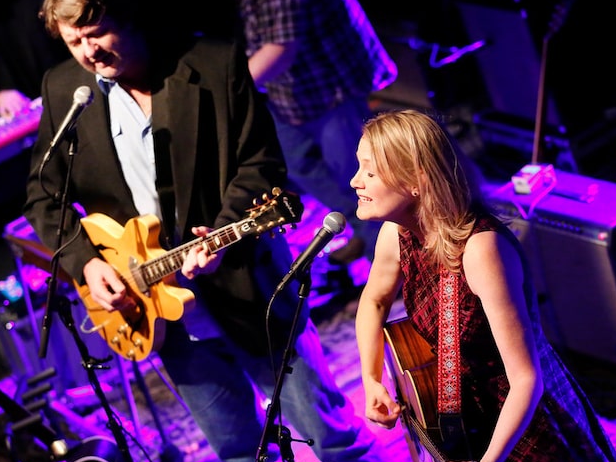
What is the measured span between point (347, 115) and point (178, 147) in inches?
71.6

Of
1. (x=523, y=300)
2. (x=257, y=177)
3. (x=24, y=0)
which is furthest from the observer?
(x=24, y=0)

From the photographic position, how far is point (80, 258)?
3.65m

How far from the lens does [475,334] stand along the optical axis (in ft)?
8.72

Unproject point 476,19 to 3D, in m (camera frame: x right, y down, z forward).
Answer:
(1.22, -1.53, 6.74)

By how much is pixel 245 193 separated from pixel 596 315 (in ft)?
7.22

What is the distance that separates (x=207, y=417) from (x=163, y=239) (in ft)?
2.33

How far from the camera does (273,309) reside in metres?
3.34

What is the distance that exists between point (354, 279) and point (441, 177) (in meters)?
3.40

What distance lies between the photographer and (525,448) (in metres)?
2.70

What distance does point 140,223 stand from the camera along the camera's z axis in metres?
3.40

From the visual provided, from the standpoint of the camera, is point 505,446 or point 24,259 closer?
point 505,446

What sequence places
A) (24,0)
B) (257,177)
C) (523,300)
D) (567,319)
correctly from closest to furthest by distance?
(523,300) < (257,177) < (567,319) < (24,0)

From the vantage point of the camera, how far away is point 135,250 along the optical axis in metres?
3.47

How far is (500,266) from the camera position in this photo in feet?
8.25

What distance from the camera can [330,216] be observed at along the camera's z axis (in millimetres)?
2508

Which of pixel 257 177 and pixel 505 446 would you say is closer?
pixel 505 446

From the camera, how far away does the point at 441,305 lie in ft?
8.79

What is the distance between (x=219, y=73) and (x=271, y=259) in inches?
27.1

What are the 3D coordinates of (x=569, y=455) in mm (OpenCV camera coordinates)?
(768, 660, 2717)

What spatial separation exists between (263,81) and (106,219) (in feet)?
4.09

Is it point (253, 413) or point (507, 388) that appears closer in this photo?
point (507, 388)

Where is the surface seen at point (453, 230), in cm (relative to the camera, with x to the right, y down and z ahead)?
(41, 0, 259)
